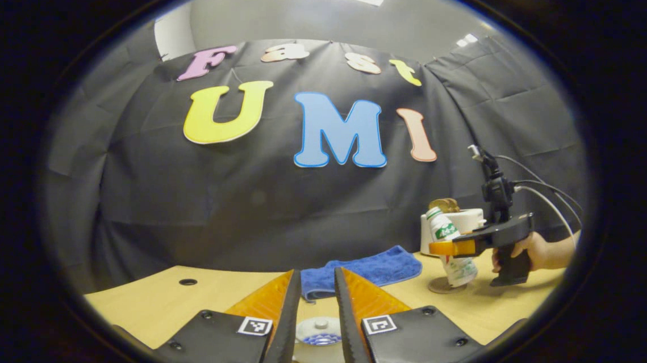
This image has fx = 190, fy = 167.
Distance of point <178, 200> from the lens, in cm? 43.7
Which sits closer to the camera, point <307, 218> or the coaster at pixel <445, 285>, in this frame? coaster at pixel <445, 285>
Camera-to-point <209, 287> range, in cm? 32.6
